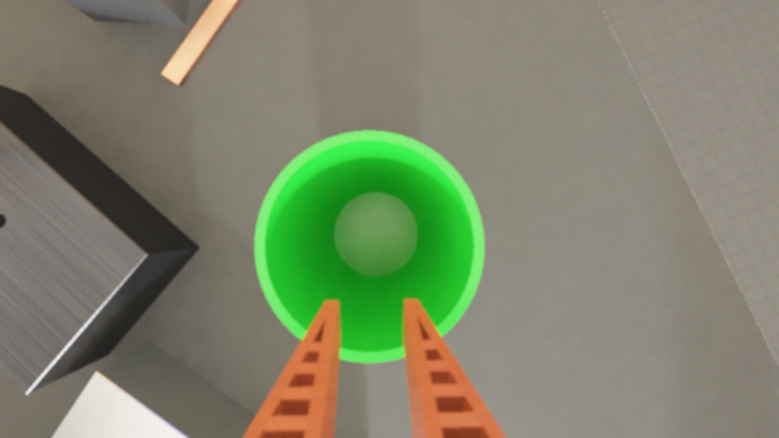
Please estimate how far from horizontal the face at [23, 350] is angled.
0 degrees.
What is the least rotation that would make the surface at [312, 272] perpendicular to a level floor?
5 degrees.
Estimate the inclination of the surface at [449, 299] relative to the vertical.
2 degrees.
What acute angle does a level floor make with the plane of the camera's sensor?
1 degree.
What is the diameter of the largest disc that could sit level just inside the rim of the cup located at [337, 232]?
7 centimetres.
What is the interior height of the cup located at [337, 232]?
10 centimetres.
